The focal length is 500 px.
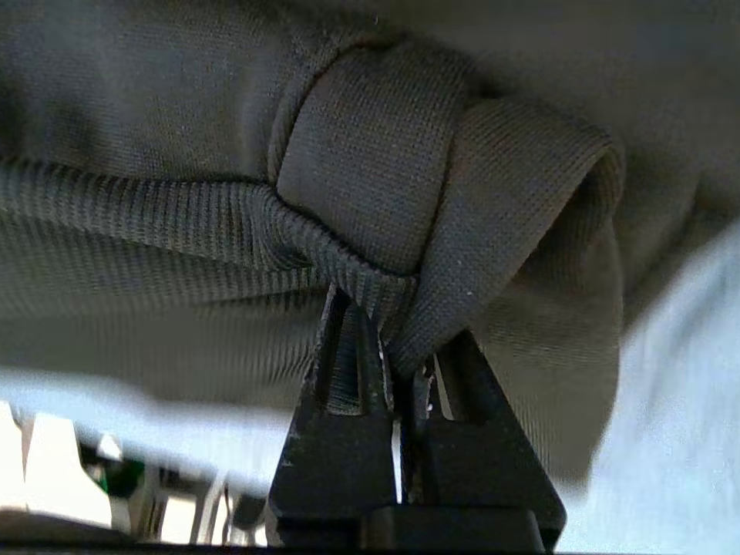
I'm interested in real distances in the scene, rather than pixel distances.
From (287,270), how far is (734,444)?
184 mm

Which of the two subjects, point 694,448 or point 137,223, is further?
point 694,448

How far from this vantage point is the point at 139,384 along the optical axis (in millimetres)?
160

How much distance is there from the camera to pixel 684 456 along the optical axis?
198 mm

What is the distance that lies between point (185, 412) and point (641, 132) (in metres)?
0.160

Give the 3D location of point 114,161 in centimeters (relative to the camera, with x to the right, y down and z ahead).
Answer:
(-6.7, -3.0, 12.5)

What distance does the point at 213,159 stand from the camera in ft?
0.391

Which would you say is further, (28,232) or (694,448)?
(694,448)

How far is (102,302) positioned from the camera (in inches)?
5.57

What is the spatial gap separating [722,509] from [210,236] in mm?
229

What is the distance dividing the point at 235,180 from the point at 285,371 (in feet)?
0.202

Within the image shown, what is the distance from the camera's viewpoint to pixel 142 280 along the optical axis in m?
0.136

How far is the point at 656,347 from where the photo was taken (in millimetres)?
176

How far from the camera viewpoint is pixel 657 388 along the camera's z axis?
0.184 meters

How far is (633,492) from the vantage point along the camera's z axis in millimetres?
202

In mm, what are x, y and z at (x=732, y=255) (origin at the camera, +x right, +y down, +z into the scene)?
(112, -7, 158)
